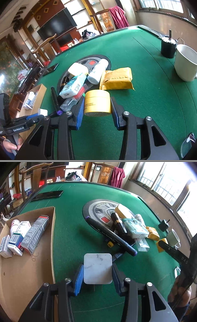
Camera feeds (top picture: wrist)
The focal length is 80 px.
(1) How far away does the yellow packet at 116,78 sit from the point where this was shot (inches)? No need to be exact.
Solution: Around 6 in.
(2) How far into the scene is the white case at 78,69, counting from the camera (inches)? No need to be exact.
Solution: The camera is 9 in from the white case at 78,69.
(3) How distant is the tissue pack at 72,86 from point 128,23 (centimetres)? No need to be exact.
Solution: Just about 119 cm.
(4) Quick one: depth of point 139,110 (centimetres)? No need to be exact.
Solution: About 12 cm.
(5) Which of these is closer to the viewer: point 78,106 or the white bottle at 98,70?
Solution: Point 78,106 is closer to the camera.
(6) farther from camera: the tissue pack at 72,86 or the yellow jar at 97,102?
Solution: Farther: the tissue pack
